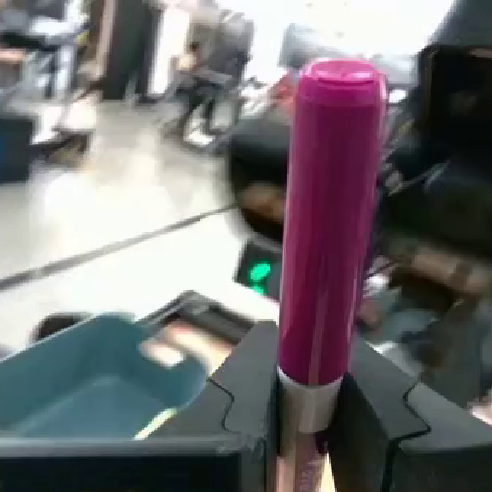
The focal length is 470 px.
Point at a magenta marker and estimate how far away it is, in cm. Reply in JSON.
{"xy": [340, 102], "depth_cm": 5.5}
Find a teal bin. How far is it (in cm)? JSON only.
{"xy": [79, 386], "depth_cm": 49.2}
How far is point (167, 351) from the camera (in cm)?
51.0
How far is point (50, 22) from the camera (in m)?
3.64
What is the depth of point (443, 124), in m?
0.16
